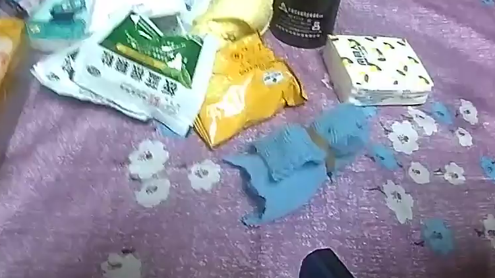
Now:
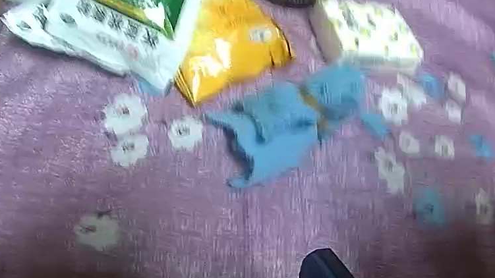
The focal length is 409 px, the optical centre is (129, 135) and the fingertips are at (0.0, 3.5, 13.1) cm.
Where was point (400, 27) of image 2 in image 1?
[410, 59]
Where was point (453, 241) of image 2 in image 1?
[461, 266]
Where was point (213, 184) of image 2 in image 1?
[229, 222]
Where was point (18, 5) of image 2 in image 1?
[47, 55]
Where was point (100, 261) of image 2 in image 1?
out of view
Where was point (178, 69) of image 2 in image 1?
[197, 115]
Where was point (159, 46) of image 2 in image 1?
[178, 95]
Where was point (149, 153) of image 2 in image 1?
[171, 195]
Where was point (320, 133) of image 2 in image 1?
[329, 171]
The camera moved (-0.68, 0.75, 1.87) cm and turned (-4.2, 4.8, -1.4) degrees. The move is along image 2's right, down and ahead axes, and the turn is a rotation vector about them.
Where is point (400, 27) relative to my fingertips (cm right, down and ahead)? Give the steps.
Same point in image 1: (410, 59)
Lens distortion: large, but it has little effect on this depth
With the camera's turn undone = (410, 59) rotated by (4.2, -4.8, 1.4) degrees = (368, 39)
Disparity in x = 368 - 400 = -32 px
Pixels from centre = 368 - 129 = 239 px
Depth = (focal length * move right - pixels from centre * move ahead) / disparity = (409 * (-0.68) - 239 * 1.87) / (-32) = (-278.12 - 446.93) / (-32) = -725.05 / (-32) = 22.7 cm
Right of the camera ≈ 18.5 cm
Down from the camera ≈ -7.4 cm
From the fingertips = (right, down, depth) - fingertips = (18.5, -7.4, 22.7) - (0.0, 3.5, 13.1) = (18.5, -10.9, 9.6) cm
Would closing now pinch that exact spot? no
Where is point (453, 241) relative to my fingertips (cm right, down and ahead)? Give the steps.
Same point in image 1: (461, 266)
Lens distortion: too large to triangulate
Estimated depth ≈ 16.5 cm
Right of the camera ≈ 17.7 cm
Down from the camera ≈ 5.8 cm
From the fingertips = (right, down, depth) - fingertips = (17.7, 5.8, 16.5) - (0.0, 3.5, 13.1) = (17.7, 2.3, 3.4) cm
Would closing now pinch that exact spot? no
